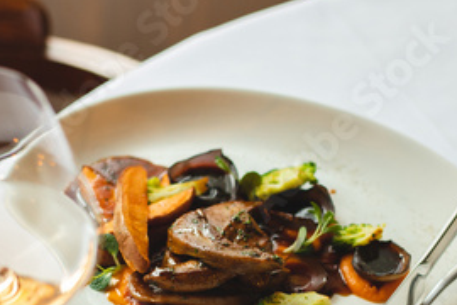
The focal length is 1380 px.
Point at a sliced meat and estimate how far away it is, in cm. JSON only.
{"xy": [192, 299], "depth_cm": 83.0}
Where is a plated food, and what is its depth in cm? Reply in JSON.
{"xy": [227, 253], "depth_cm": 82.3}
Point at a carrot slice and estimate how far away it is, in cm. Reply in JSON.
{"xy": [132, 217], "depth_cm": 85.7}
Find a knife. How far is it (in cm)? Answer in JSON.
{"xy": [408, 288], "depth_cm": 84.5}
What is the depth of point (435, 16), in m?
1.128
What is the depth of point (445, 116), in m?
1.041
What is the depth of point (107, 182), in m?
0.909
